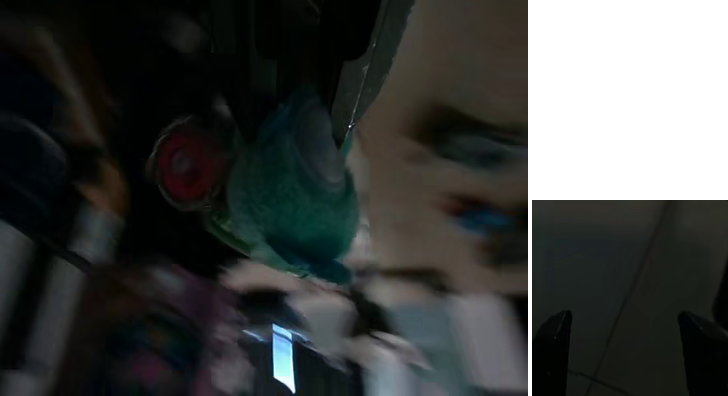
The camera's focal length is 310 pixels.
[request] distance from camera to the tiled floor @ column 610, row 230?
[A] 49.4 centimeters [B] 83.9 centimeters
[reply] [B] 83.9 centimeters
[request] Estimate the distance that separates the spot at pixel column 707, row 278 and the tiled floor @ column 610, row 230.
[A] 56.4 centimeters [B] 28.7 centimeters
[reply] [B] 28.7 centimeters
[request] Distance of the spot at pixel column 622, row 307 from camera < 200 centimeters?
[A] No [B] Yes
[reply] [B] Yes
